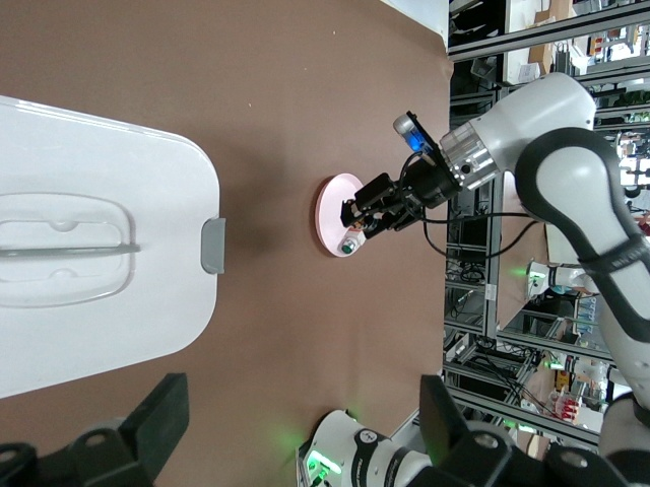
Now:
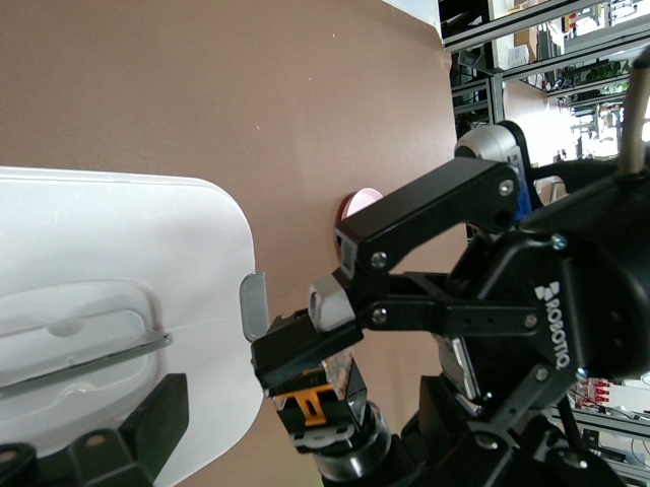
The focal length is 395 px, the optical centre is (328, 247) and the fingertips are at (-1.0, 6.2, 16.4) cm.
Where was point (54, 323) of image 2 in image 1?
[54, 220]
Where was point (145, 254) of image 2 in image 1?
[129, 185]
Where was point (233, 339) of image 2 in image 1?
[191, 265]
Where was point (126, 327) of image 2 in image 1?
[107, 236]
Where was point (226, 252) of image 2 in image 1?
[195, 196]
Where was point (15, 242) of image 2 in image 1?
[34, 157]
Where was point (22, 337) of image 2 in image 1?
[30, 225]
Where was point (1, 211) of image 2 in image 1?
[28, 133]
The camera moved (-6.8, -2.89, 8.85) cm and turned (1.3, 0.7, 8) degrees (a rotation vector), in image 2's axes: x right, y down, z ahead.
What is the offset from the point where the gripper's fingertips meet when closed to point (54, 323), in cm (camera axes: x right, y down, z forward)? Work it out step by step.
Same point in image 1: (54, 220)
Lens distortion: small
Corrected for the turn = (54, 220) rotated by (-1.3, -0.7, -8) degrees = (46, 268)
Shift in y = 268 - 323 = -55 px
Pixels from centre = 268 - 247 = 21 px
Depth = (focal length × move down - pixels from centre × move ahead) / shift = (395 × (-2.89) - 21 × 8.85) / (-55) = (-1141.55 - 185.85) / (-55) = -1327.4 / (-55) = 24.1 cm
Right of the camera ≈ -16.9 cm
Down from the camera ≈ 4.7 cm
Offset = (right, down, depth) - fingertips = (-16.9, 4.7, 24.1) - (-1.0, 6.2, 16.4) = (-15.9, -1.5, 7.7) cm
Between the fingers? no
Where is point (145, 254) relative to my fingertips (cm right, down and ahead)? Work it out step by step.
Same point in image 1: (129, 185)
Lens distortion: small
Corrected for the turn = (129, 185) rotated by (-1.3, -0.7, -8) degrees = (117, 222)
Shift in y = 222 - 254 = -32 px
Pixels from centre = 222 - 247 = -25 px
Depth = (focal length × move down - pixels from centre × move ahead) / shift = (395 × (-2.89) - (-25) × 8.85) / (-32) = (-1141.55 - (-221.25)) / (-32) = -920.3 / (-32) = 28.8 cm
Right of the camera = (x - centre x) × depth / focal length = (145 - 328) × 28.8 / 395 = -13.3 cm
Down from the camera = (y - centre y) × depth / focal length = (254 - 247) × 28.8 / 395 = 0.5 cm
Offset = (right, down, depth) - fingertips = (-13.3, 0.5, 28.8) - (-1.0, 6.2, 16.4) = (-12.3, -5.7, 12.4) cm
Between the fingers? no
